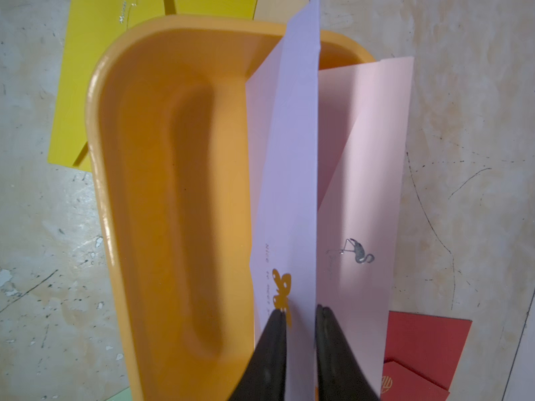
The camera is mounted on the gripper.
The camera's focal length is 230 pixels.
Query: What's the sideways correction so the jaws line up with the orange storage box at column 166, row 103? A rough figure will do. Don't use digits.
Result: left: four inches
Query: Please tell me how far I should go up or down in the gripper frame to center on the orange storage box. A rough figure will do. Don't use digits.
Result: up: three inches
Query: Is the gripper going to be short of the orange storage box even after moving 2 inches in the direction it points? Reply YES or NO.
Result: YES
